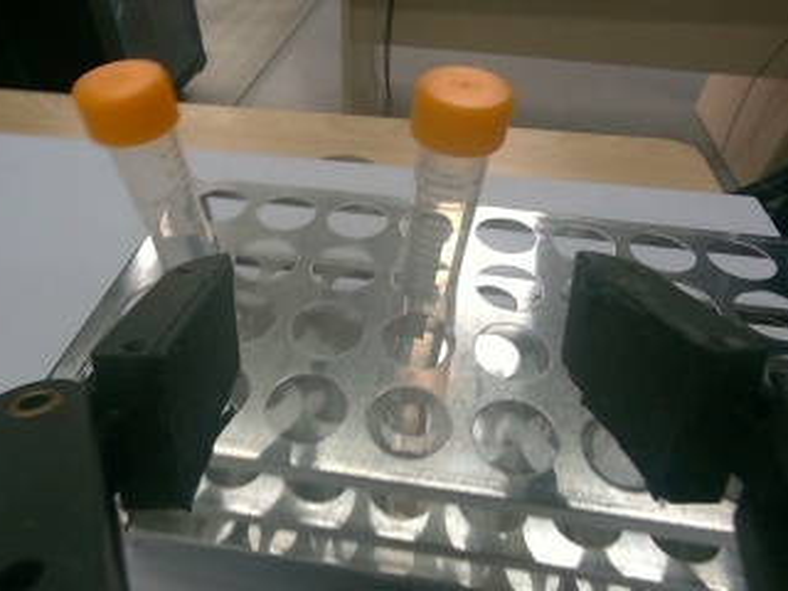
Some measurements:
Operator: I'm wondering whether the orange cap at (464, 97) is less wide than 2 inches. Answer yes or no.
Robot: Yes.
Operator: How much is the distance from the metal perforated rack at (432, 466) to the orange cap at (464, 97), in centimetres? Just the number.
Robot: 7.3
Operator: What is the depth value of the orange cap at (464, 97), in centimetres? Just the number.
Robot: 10.9
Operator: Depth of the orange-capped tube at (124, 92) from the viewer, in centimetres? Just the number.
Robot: 11.6
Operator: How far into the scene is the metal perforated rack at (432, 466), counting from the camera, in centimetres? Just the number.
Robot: 9.8
